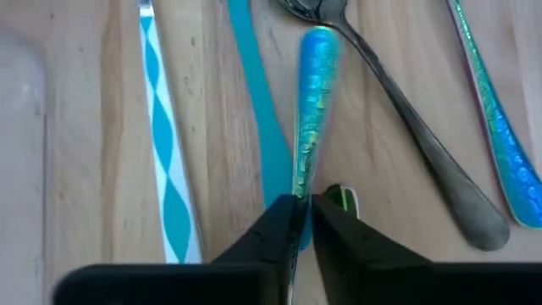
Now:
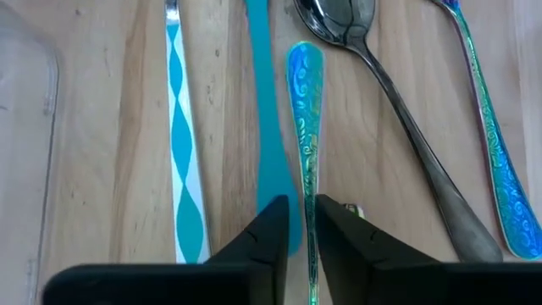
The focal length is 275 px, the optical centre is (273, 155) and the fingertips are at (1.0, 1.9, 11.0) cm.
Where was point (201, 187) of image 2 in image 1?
[186, 179]
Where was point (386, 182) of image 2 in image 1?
[378, 159]
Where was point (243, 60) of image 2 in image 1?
[220, 47]
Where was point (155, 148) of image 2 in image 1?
[138, 143]
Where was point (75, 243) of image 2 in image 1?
[68, 243]
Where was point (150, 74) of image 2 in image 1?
[128, 70]
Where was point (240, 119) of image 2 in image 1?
[221, 107]
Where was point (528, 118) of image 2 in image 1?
[528, 80]
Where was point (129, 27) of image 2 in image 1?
[103, 25]
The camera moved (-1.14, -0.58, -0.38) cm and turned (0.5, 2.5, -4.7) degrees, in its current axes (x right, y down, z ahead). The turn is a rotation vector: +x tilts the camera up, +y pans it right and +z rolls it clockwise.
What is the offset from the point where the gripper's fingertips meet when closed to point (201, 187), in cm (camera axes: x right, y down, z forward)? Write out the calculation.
In image 1: (186, 179)
Lens distortion: small
Without the rotation = (186, 179) rotated by (-0.5, -2.5, 4.7) degrees = (171, 174)
Disparity in x = 171 − 201 = -30 px
Pixels from centre = 171 − 273 = -102 px
Depth = (focal length × move right − pixels from centre × move ahead) / disparity = (275 × (-1.14) − (-102) × (-0.38)) / (-30) = (-313.5 − 38.76) / (-30) = -352.26 / (-30) = 11.7 cm
Right of the camera = (x − centre x) × depth / focal length = (201 − 273) × 11.7 / 275 = -3.1 cm
Down from the camera = (y − centre y) × depth / focal length = (187 − 155) × 11.7 / 275 = 1.4 cm
From the fingertips = (right, down, depth) − fingertips = (-3.1, 1.4, 11.7) − (1.0, 1.9, 11.0) = (-4.1, -0.5, 0.7) cm
Between the fingers? maybe
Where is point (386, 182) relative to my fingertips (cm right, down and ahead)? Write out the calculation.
In image 1: (378, 159)
Lens distortion: small
Without the rotation = (378, 159) rotated by (-0.5, -2.5, 4.7) degrees = (364, 169)
Disparity in x = 364 − 386 = -22 px
Pixels from centre = 364 − 273 = 91 px
Depth = (focal length × move right − pixels from centre × move ahead) / disparity = (275 × (-1.14) − 91 × (-0.38)) / (-22) = (-313.5 − (-34.58)) / (-22) = -278.92 / (-22) = 12.7 cm
Right of the camera = (x − centre x) × depth / focal length = (386 − 273) × 12.7 / 275 = 5.2 cm
Down from the camera = (y − centre y) × depth / focal length = (182 − 155) × 12.7 / 275 = 1.2 cm
From the fingertips = (right, down, depth) − fingertips = (5.2, 1.2, 12.7) − (1.0, 1.9, 11.0) = (4.2, -0.7, 1.7) cm
Between the fingers? no
